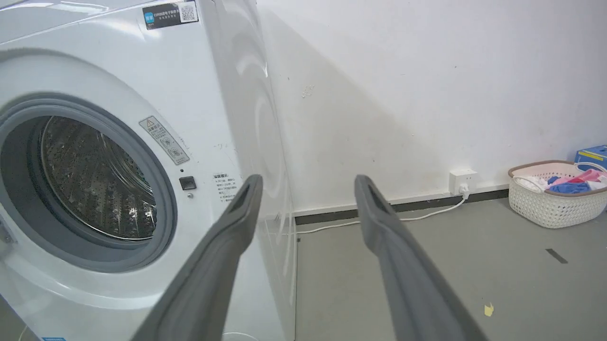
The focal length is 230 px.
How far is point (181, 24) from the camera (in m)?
0.275
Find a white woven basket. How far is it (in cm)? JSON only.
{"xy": [555, 210], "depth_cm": 72.8}
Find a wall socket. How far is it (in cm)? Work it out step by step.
Pixel: (462, 175)
Edges: (449, 182), (477, 182)
Apparent size = 477 − 449 = 28 px
Physical size ≈ 10.8 cm
Distance = focal length × physical size ÷ apparent size = 230 × 10.8 ÷ 28 = 88.7 cm
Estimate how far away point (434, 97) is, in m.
0.829
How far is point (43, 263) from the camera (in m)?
0.445
